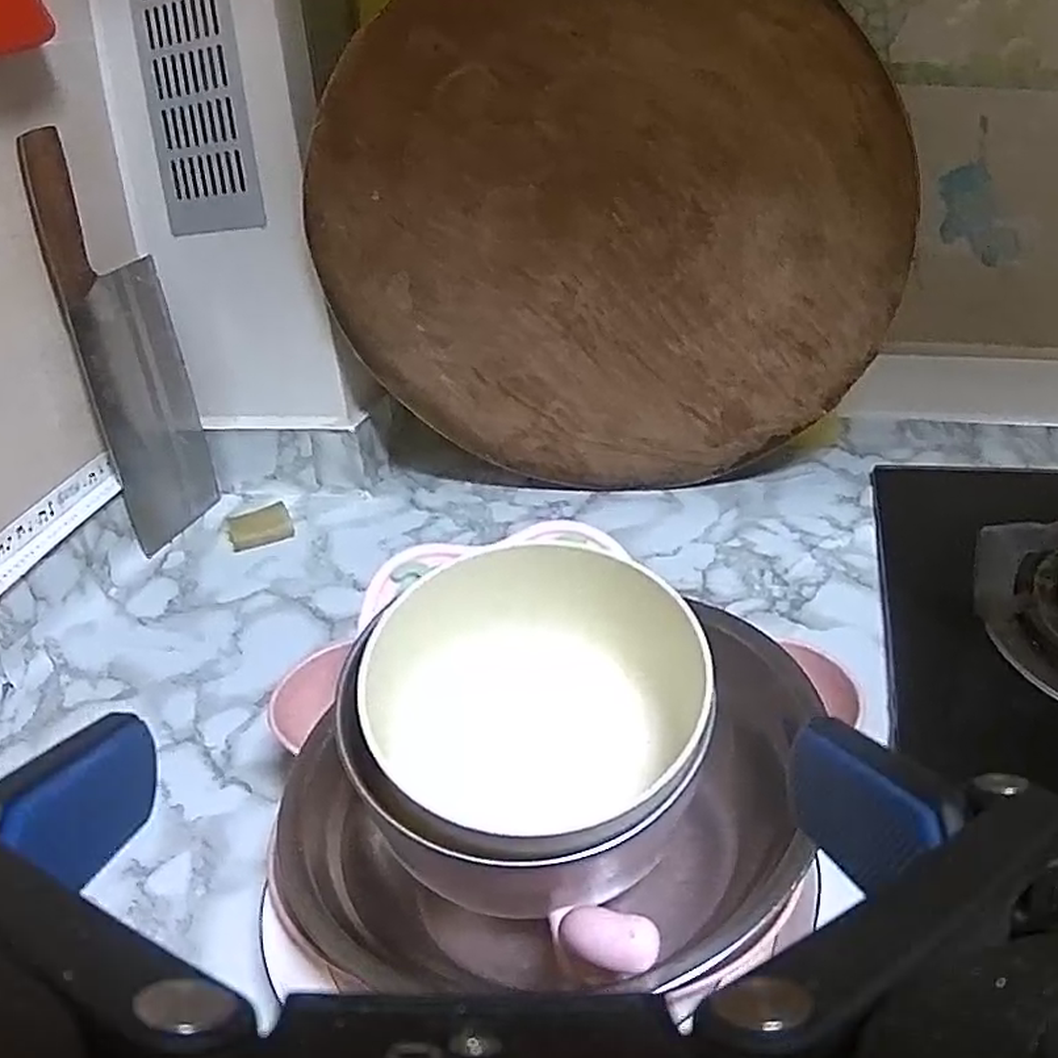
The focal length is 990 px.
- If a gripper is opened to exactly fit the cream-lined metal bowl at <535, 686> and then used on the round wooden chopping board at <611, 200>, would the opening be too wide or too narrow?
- Too narrow
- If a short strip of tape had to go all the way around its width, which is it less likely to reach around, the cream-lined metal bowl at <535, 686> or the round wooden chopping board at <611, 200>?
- The round wooden chopping board
